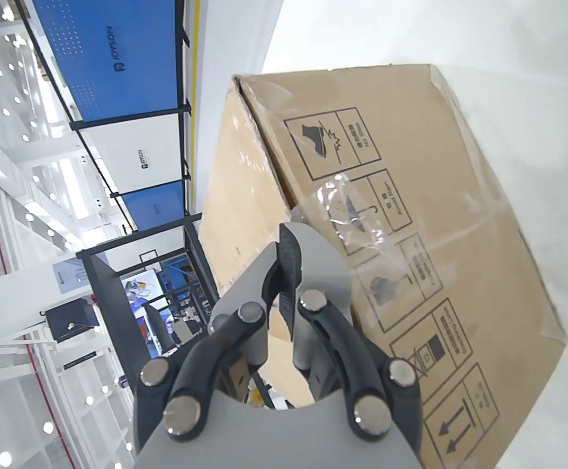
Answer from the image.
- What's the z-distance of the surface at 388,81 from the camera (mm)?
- Its depth is about 164 mm.
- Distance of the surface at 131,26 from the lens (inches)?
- Somewhere near 71.0 in.
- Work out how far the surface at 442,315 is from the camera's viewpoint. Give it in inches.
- Approximately 5.2 in.
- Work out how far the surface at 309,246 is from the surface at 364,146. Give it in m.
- 0.077 m
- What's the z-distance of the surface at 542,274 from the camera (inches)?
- It's roughly 6.8 in from the lens.
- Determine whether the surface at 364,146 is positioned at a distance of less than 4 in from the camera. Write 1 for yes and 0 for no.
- 0
